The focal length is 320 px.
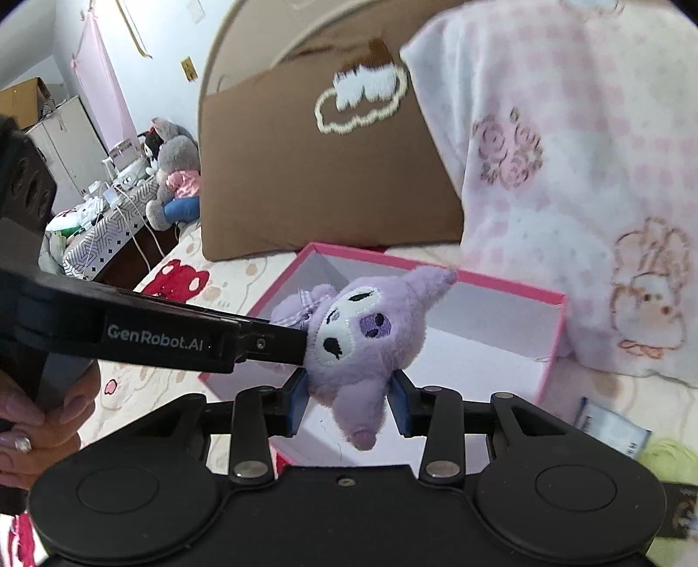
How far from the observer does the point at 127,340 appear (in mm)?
79

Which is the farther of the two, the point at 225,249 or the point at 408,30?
the point at 225,249

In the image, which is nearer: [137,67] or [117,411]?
[117,411]

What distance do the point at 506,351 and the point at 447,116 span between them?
0.256 m

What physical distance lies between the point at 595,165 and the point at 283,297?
0.348 meters

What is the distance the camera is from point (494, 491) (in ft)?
0.152

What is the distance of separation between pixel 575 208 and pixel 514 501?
0.274 metres

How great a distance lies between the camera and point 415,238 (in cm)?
44.7

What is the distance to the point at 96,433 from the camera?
0.443 metres

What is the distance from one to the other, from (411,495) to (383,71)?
41.9 centimetres

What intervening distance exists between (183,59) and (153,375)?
38.59 inches

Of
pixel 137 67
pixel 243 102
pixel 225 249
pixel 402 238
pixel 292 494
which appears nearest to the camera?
pixel 292 494

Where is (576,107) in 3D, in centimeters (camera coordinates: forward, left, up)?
(18.5, -19.4, 16.3)

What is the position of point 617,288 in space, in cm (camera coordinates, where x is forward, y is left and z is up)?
(21.1, -23.7, 1.2)

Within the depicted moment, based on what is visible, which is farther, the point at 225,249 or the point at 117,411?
the point at 225,249

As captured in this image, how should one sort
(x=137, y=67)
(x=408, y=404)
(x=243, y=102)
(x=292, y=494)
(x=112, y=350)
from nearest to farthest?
1. (x=292, y=494)
2. (x=112, y=350)
3. (x=408, y=404)
4. (x=243, y=102)
5. (x=137, y=67)

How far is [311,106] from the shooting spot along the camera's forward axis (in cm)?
41.5

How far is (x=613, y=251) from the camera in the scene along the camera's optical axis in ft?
0.682

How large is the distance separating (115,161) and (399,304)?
1.598 m

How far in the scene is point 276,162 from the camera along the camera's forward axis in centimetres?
48.6

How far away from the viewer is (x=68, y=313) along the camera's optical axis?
0.066 metres

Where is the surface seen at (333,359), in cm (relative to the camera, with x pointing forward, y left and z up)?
(13.2, 0.5, -2.4)

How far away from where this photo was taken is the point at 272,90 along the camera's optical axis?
47.0 centimetres
